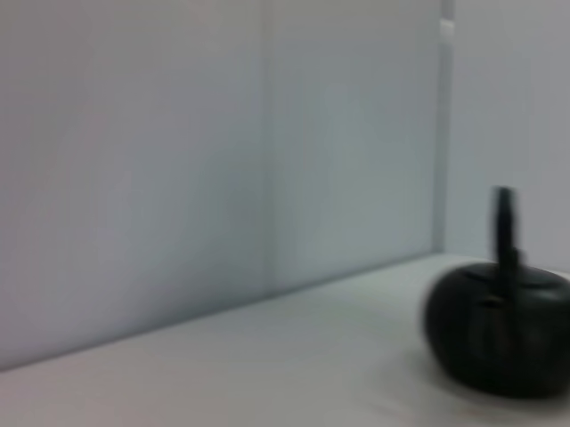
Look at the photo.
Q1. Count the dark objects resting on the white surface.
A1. One

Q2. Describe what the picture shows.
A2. A blurry view of a rounded black object with an upright stick-like part, sitting on a white surface in front of pale grey panels.

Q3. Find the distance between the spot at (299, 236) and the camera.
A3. 27.9in

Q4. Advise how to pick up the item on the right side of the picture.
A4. Grip its upright part and lift gently.

